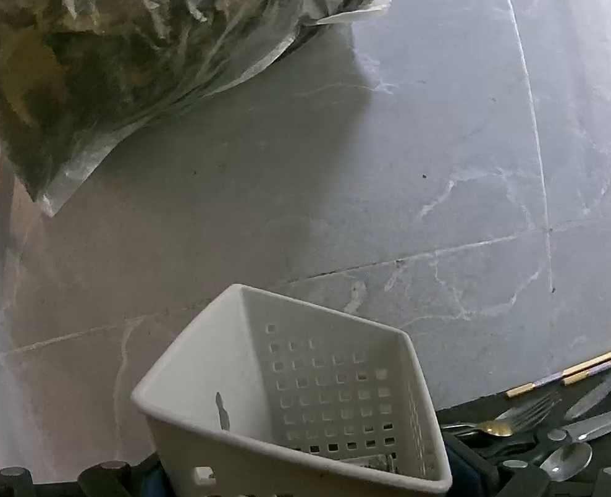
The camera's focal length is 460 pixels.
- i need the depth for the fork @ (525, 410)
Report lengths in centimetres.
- 34 cm.
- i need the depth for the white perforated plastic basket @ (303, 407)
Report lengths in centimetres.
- 21 cm.
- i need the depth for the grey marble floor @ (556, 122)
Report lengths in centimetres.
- 35 cm.
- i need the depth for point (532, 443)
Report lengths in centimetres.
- 29 cm.
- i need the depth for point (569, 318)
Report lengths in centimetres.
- 38 cm.
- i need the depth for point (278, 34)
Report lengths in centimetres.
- 23 cm.
